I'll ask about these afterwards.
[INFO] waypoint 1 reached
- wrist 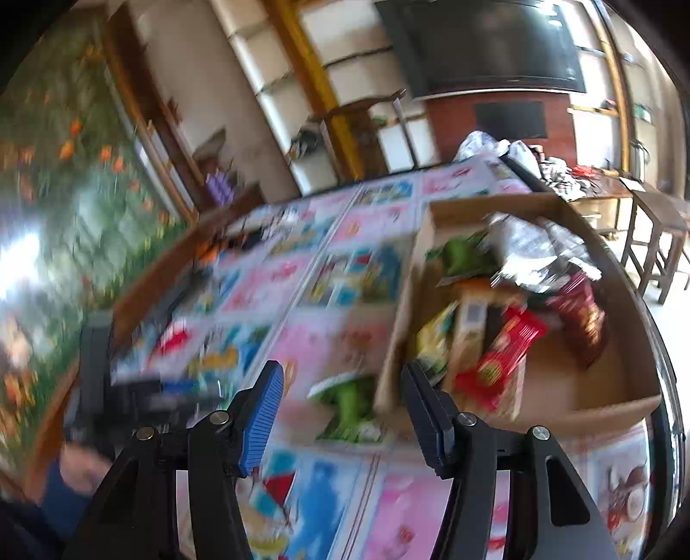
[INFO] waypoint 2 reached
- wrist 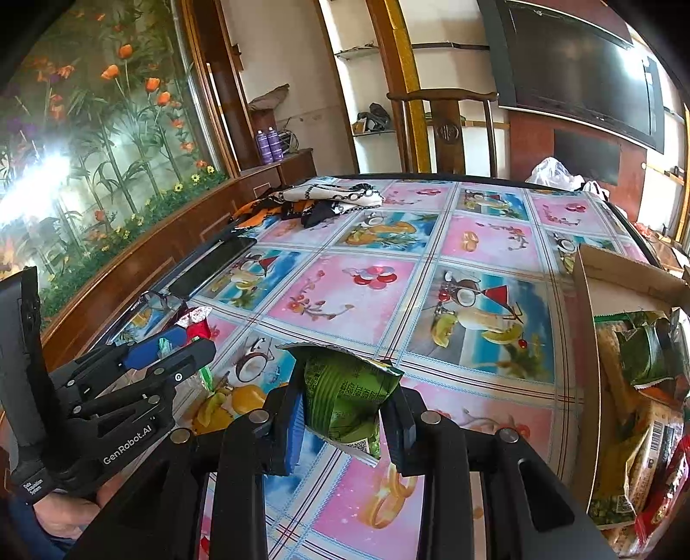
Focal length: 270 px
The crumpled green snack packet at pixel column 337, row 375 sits 0.094 meters from the camera.
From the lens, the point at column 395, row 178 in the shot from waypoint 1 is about 0.599 meters away.
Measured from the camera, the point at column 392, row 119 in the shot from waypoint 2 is 1.221 meters away.
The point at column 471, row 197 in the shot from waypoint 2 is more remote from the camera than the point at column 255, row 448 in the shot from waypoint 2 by 0.357 meters.
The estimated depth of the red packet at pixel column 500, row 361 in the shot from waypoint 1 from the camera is 0.134 meters.
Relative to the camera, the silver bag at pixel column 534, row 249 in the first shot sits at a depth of 0.177 meters.
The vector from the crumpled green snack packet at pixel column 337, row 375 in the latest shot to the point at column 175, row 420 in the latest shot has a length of 0.192 meters.
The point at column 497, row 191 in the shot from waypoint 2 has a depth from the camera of 0.429 meters.
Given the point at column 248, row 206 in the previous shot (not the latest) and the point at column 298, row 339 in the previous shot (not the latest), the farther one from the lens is the point at column 248, row 206 in the previous shot (not the latest).
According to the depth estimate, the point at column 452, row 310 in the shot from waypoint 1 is 0.185 meters from the camera.
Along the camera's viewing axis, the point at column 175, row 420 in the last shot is 0.186 meters out.
